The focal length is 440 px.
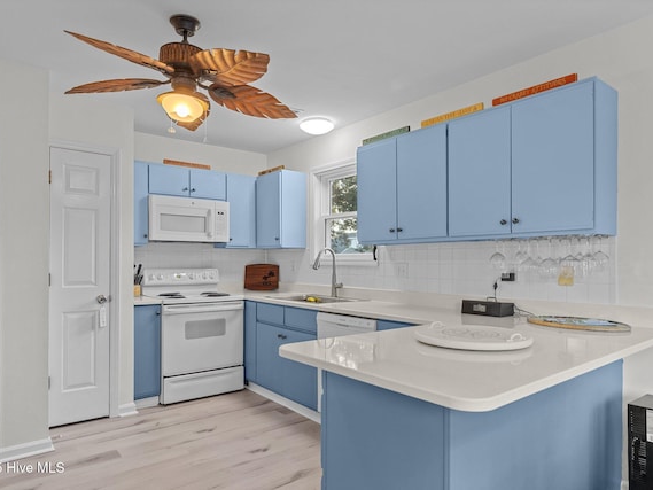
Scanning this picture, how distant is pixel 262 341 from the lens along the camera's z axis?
3815mm

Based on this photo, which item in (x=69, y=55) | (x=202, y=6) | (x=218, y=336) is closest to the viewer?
(x=202, y=6)

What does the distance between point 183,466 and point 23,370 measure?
120cm

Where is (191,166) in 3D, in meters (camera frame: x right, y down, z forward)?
(-1.33, -0.77, 4.31)

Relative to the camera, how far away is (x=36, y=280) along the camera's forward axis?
280 cm

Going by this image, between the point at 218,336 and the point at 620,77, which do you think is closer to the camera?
the point at 620,77

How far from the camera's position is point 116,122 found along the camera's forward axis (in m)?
3.43

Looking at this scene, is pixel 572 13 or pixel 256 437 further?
pixel 256 437

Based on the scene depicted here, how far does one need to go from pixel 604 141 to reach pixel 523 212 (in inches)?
19.4

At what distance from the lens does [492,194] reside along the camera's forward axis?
8.18ft

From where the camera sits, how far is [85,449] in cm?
282

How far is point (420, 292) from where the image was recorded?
3.27 m

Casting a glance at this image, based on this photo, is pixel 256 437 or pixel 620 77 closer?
pixel 620 77

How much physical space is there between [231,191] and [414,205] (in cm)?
218

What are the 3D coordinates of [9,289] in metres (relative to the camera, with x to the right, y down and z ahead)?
(-1.95, 0.28, 2.71)

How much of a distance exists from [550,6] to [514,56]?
1.68ft

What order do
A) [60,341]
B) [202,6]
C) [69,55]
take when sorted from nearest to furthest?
[202,6] < [69,55] < [60,341]

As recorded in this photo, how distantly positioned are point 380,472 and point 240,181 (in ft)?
11.7

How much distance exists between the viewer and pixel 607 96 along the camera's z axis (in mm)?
2188

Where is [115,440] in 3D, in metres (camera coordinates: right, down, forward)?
(-1.42, 1.32, 2.96)

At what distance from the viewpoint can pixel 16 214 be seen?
2.74m

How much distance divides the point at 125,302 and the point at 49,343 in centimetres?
57

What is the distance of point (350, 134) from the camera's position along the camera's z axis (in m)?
3.91
